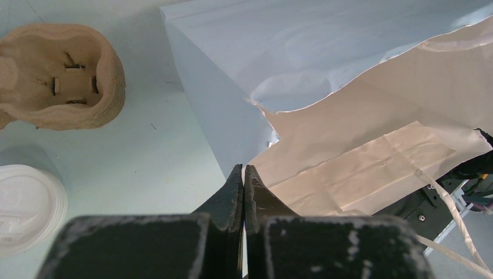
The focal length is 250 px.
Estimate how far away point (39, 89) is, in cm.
26.9
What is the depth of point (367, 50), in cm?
11.5
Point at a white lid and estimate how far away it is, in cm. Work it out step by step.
Pixel: (33, 195)
Edges: (33, 168), (33, 245)
Size in pixels = 245 - 168 = 77 px
Real size ~ 8.2 cm
Depth = focal length * real size / size in pixels = 250 * 8.2 / 77 = 26.6 cm
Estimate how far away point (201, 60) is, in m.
0.167
